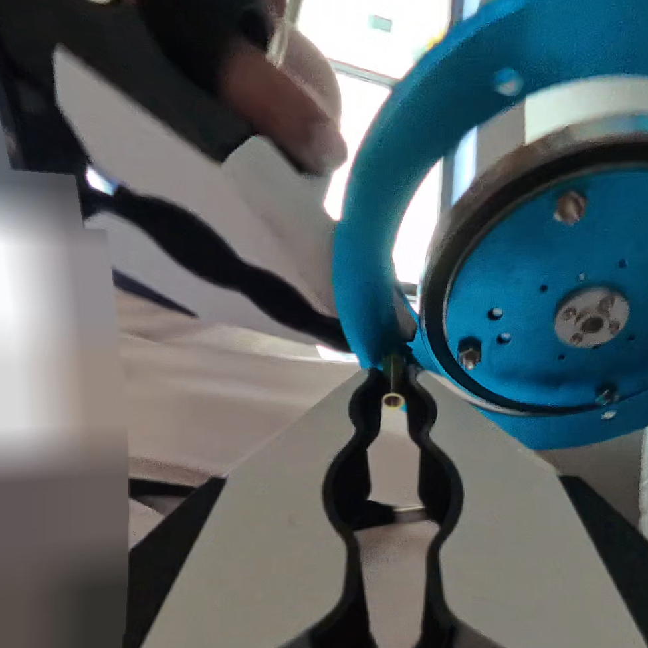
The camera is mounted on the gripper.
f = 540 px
Question: Compared with pixel x=336, y=421, is pixel x=549, y=411 closer to the camera? Format: JSON
Answer: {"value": false}

Question: Estimate how far pixel x=472, y=610 lies from pixel x=336, y=421 in the physical scene. Measure in cm. Format: JSON
Answer: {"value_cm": 5.2}

Question: Looking at this photo, would you say pixel x=331, y=464 is nearer to the camera than pixel x=496, y=368? Format: JSON
Answer: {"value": true}

Question: Tell me how far into the scene pixel x=589, y=550 sits, measured from the camera. Measure in cm. Format: JSON
Answer: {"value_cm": 7.0}

Question: Depth estimate for pixel x=472, y=610, please. Measure in cm. Format: JSON
Answer: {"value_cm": 6.3}

